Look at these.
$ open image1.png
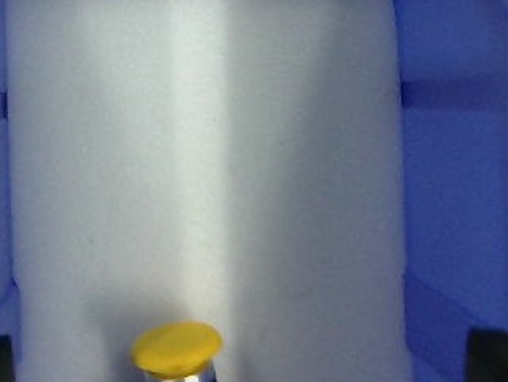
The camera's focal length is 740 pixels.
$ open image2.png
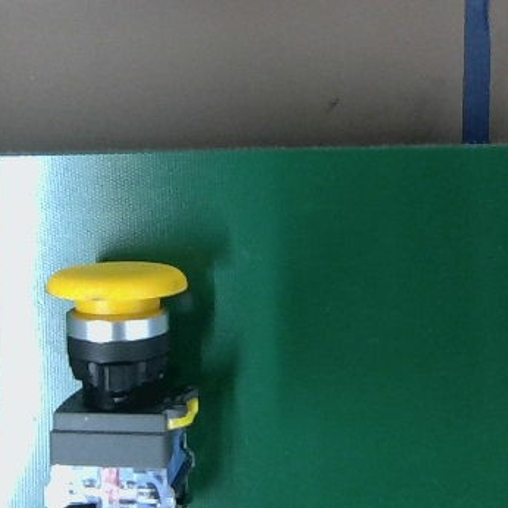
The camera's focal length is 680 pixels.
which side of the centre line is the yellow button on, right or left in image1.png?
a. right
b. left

b

